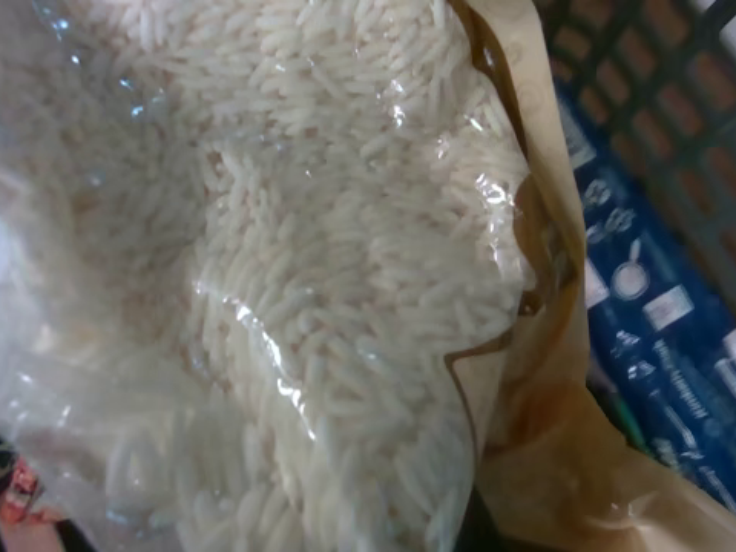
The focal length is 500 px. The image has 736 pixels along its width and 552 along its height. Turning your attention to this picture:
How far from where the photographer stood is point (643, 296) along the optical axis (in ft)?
0.775

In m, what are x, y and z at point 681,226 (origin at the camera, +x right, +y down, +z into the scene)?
(0.169, -0.027, 0.258)

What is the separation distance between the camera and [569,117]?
9.90 inches

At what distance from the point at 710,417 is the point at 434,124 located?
0.715ft

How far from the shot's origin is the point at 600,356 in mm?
250

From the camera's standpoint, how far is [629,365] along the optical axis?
240 mm

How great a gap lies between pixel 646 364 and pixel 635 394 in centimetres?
1.8

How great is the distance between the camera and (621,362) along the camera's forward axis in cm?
24.2

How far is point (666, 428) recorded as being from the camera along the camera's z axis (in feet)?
0.771

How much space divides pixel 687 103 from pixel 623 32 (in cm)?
4.6

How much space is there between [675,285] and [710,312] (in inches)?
0.87

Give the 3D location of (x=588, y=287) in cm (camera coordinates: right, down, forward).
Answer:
(10.9, 0.6, 23.9)

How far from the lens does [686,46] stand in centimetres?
20.6

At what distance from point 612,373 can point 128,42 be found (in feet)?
0.810

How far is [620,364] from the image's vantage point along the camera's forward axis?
0.798 ft

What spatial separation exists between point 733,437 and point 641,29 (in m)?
0.196

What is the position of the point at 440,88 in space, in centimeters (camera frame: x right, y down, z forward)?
(1.5, -3.9, 10.1)

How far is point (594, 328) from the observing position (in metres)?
0.247
